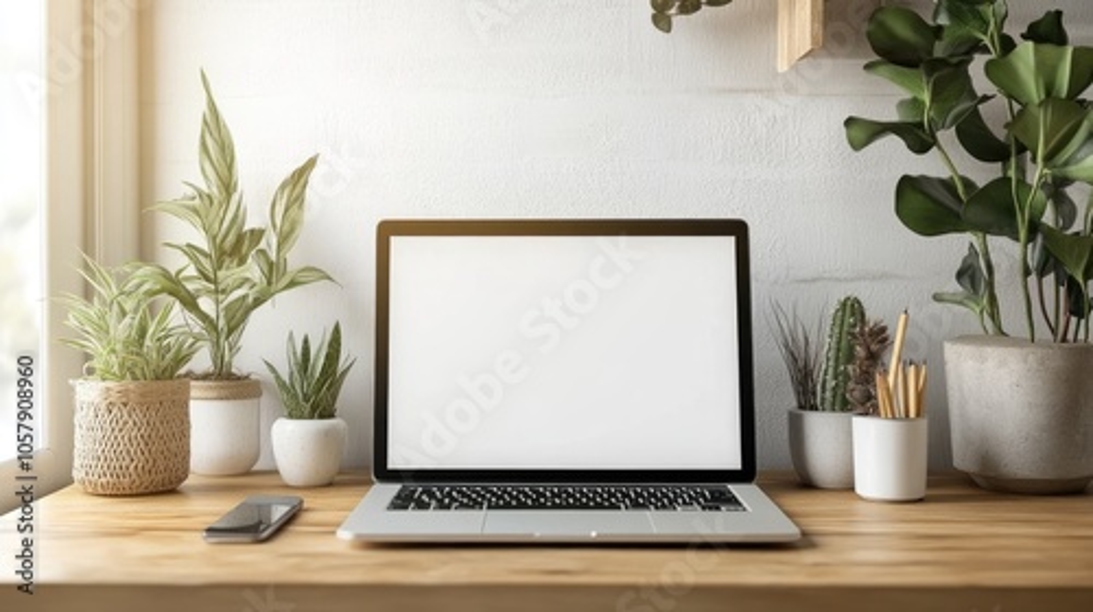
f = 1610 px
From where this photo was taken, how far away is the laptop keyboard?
4.4 feet
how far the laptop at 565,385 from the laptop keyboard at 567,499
0.5 feet
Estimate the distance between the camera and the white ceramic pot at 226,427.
4.8 feet
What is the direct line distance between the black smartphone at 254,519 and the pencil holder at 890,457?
1.7 feet
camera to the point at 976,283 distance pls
4.9 feet
